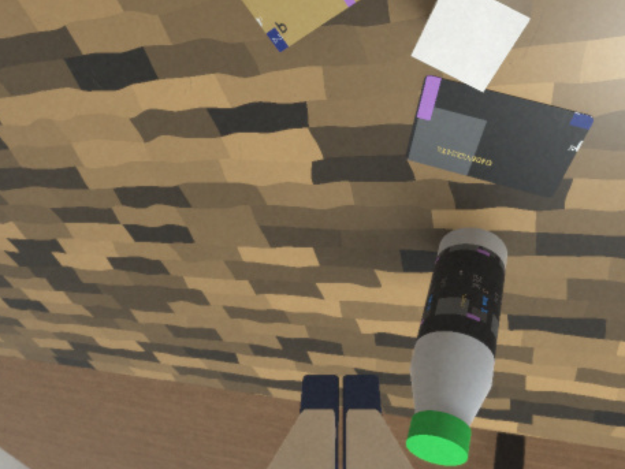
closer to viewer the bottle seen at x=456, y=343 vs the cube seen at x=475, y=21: The cube.
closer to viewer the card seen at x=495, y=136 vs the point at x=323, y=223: The card seen at x=495, y=136.
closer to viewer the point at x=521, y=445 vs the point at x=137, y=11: The point at x=137, y=11.
